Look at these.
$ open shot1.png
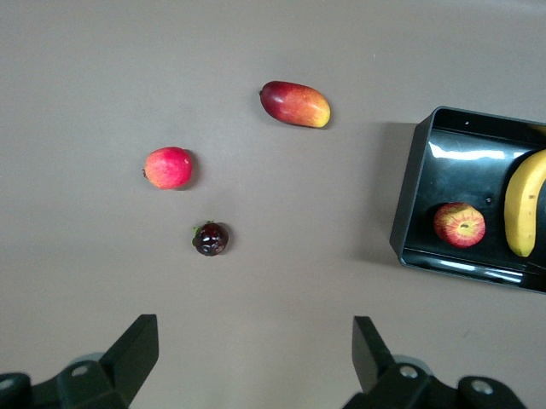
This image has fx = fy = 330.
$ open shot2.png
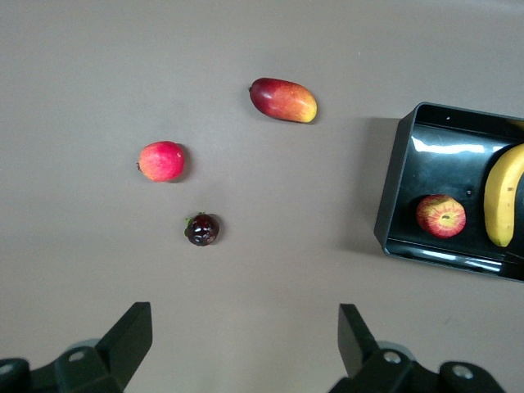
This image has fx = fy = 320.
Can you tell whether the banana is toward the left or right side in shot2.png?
right

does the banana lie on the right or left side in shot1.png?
right

